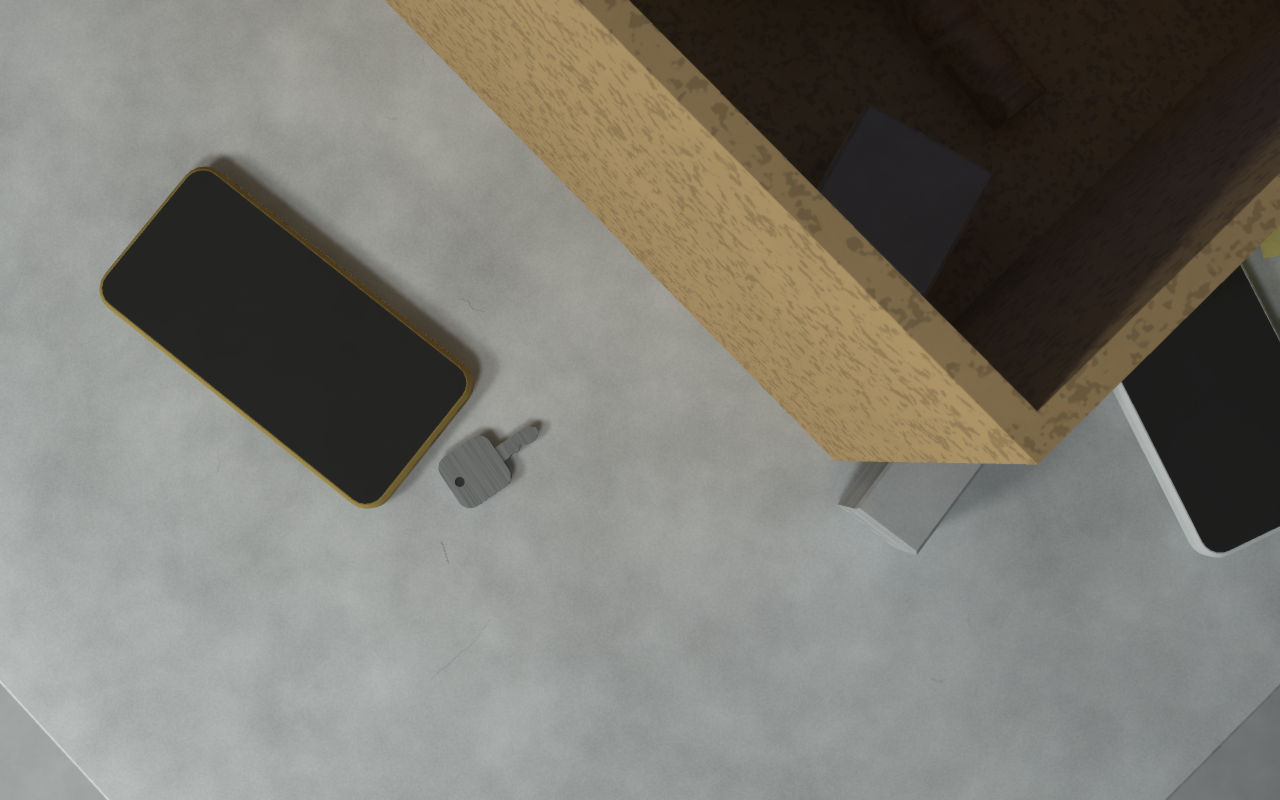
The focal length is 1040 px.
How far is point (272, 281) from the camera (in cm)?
41.9
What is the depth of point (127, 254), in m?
0.420
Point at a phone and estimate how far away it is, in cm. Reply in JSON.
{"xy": [286, 337], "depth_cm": 41.8}
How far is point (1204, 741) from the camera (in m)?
0.414
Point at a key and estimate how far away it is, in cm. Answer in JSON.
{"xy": [482, 466], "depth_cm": 41.9}
